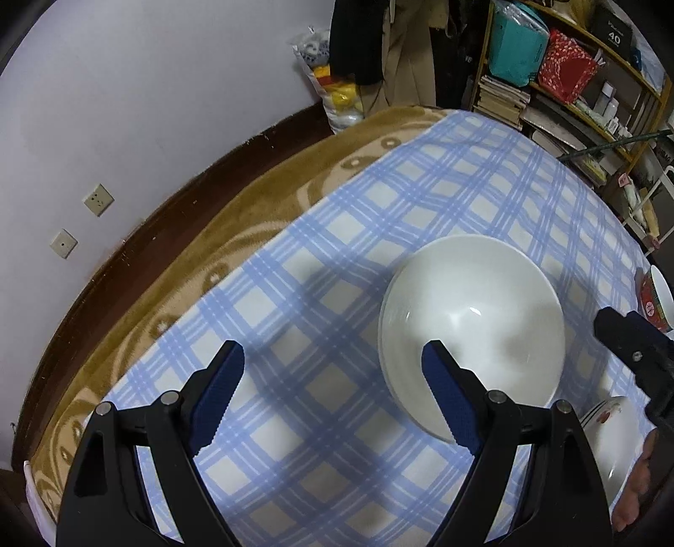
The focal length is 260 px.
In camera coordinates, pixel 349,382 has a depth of 18.0 centimetres.
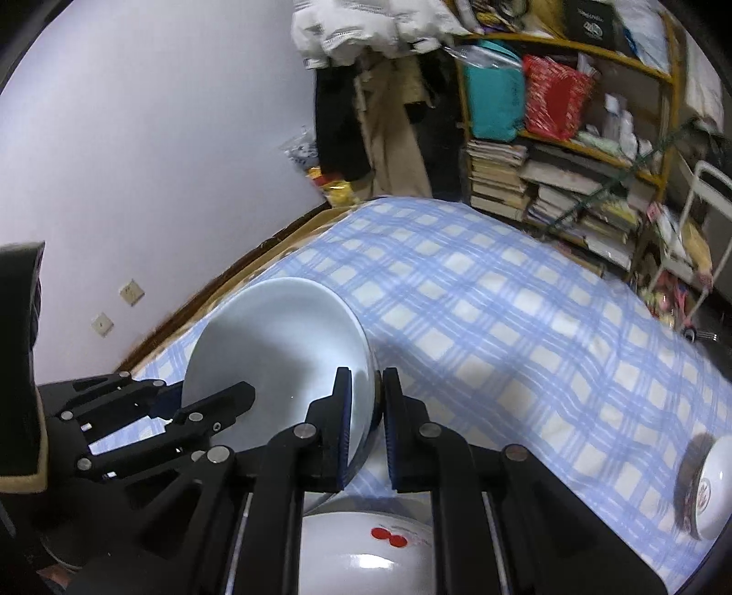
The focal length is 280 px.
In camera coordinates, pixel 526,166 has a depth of 74.7 centimetres.
